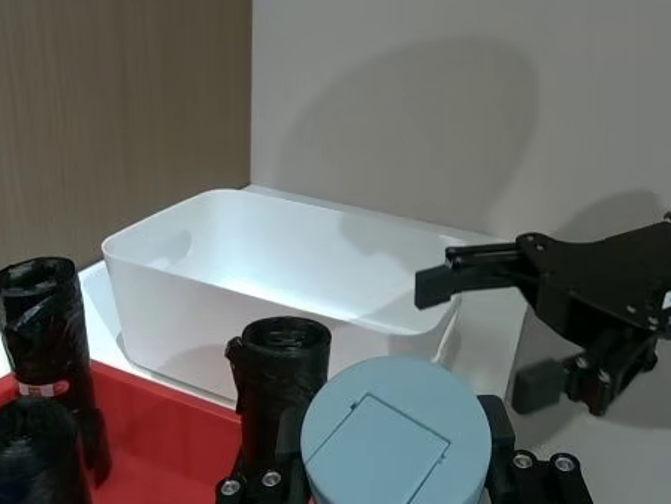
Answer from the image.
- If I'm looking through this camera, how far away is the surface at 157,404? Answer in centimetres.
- 41.0 cm
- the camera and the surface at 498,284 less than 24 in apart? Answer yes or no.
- Yes
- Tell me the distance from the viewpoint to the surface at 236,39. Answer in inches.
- 35.0 in
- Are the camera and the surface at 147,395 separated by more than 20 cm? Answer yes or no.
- Yes
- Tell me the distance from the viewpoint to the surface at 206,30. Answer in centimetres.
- 81.8 cm
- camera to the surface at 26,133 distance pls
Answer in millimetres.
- 592 mm
